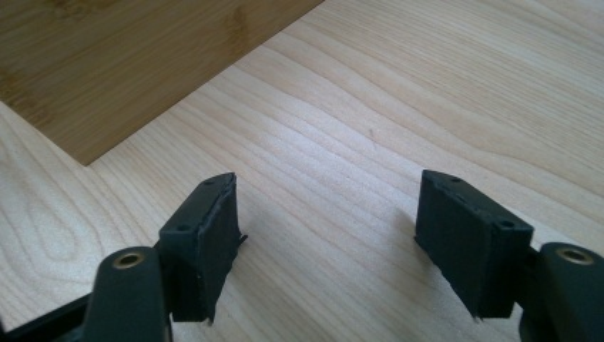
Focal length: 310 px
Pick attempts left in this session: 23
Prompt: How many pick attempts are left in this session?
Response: 23 pick attempts

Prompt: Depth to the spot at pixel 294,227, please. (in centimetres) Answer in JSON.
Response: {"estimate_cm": 10.8}

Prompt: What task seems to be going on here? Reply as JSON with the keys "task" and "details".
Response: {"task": "unclear", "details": "The gripper is open with nothing held between its fingers, so the task can't be told from this photo."}

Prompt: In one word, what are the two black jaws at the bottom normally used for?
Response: Gripping

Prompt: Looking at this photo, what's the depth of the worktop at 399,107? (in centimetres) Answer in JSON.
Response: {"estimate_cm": 13.3}

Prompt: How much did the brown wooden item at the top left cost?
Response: The photo doesn't show its price, so I can't tell.

